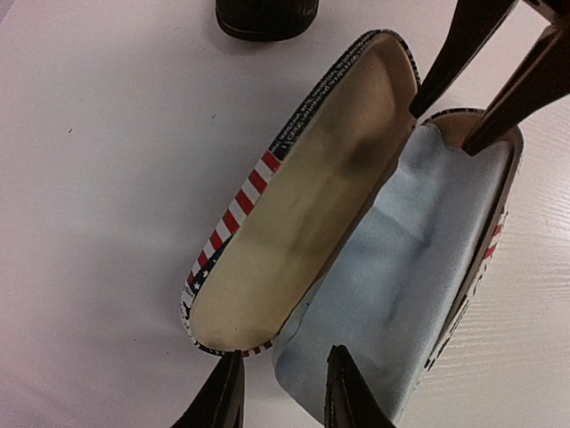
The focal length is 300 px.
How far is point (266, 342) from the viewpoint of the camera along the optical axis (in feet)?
0.421

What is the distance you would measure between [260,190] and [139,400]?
138 mm

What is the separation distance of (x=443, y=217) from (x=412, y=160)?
0.030 metres

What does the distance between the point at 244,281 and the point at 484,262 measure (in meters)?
0.091

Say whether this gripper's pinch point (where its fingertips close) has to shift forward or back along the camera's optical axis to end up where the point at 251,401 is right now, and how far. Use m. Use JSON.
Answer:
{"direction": "forward", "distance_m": 0.040}

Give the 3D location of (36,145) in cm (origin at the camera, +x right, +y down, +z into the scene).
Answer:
(-16.8, -4.4, 16.4)

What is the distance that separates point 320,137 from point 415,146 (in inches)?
1.93

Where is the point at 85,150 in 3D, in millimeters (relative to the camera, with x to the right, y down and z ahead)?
(-119, -36, 161)

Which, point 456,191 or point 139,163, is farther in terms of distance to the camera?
point 139,163

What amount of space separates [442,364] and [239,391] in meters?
0.116

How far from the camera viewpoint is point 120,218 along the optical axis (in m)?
0.152

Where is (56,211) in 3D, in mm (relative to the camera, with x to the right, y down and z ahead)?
(-137, 2, 155)

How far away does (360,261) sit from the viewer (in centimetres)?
12.0

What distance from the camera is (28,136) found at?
0.542 ft

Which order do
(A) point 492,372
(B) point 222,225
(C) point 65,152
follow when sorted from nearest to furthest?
1. (B) point 222,225
2. (A) point 492,372
3. (C) point 65,152

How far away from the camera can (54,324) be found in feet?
0.468

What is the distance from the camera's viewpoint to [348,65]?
0.344 feet

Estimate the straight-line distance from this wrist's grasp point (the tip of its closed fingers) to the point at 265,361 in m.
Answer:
0.050

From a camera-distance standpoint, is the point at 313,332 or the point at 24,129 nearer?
the point at 313,332

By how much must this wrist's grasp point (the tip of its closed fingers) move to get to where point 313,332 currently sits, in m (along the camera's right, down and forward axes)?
(0.015, -0.002, 0.024)

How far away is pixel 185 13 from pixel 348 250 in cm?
18.8

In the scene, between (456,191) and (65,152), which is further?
(65,152)

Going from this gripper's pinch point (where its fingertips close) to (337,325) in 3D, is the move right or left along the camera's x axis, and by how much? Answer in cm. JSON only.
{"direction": "right", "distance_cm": 2.4}

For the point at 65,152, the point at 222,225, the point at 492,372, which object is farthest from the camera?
the point at 65,152

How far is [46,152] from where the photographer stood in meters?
0.162

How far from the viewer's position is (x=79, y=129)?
16.3cm

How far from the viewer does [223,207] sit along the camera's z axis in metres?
0.151
